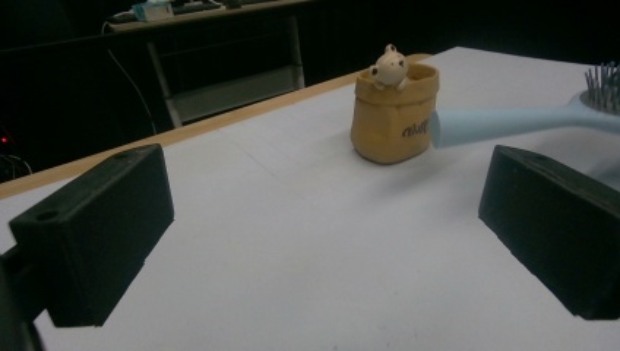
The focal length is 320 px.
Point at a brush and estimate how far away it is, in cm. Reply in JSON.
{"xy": [459, 126], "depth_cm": 22.4}
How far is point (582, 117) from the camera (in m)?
0.221
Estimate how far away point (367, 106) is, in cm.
28.8
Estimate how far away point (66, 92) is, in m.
1.329
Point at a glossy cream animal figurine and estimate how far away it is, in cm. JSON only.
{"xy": [388, 70], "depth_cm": 25.4}
